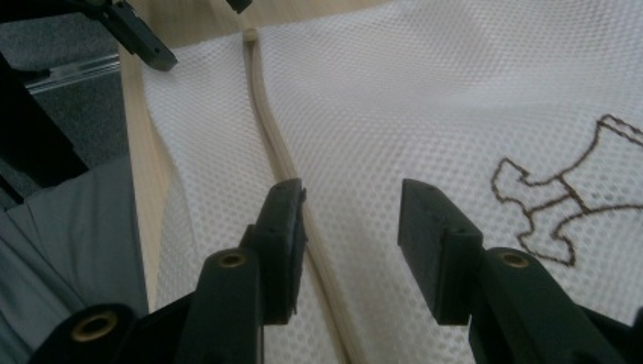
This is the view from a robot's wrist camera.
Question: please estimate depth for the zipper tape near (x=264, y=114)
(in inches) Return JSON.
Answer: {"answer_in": 7.6}

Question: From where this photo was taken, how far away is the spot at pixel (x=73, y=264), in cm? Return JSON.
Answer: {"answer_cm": 22.6}

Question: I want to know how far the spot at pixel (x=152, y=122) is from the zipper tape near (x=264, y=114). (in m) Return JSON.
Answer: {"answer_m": 0.069}

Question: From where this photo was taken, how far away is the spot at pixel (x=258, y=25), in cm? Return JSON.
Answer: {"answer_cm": 25.1}

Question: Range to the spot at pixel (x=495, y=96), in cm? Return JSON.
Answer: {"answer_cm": 19.7}

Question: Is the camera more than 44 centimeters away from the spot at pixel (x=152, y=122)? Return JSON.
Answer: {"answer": false}

